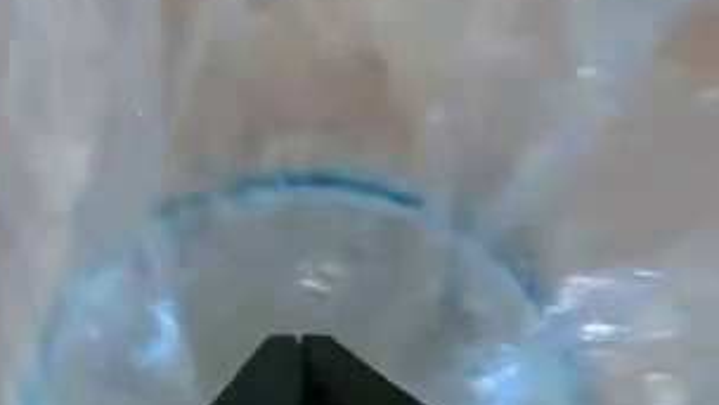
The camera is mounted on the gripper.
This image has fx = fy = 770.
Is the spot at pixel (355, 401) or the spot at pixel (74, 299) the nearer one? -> spot at pixel (355, 401)
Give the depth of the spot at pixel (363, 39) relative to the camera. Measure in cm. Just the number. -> 19.4
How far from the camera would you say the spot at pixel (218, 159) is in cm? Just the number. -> 19.8
